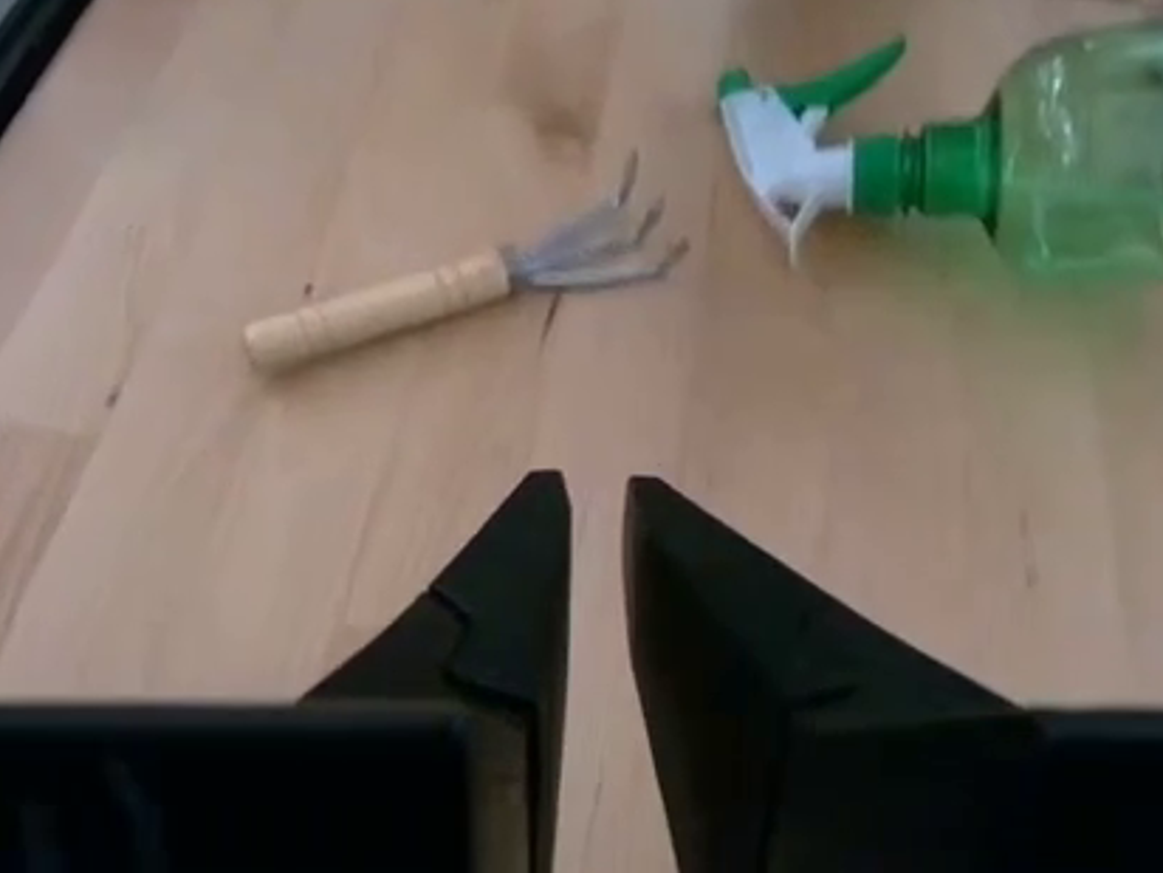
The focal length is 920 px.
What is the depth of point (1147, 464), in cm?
30.4
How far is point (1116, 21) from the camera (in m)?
0.416
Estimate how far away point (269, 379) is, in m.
0.311
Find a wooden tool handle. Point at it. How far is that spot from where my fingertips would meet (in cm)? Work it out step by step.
Where the fingertips would meet: pixel (605, 518), depth: about 10.9 cm
Wooden tool handle: pixel (455, 289), depth: about 31.8 cm
Forward = object depth - fingertip depth = 31.8 - 10.9 = 20.9 cm
Right of the fingertips: about -3.1 cm
Down from the fingertips: about -4.3 cm
Straight-line distance = sqrt(forward^2 + right^2 + down^2) = sqrt(20.9^2 + (-3.1)^2 + (-4.3)^2) = 21.6 cm
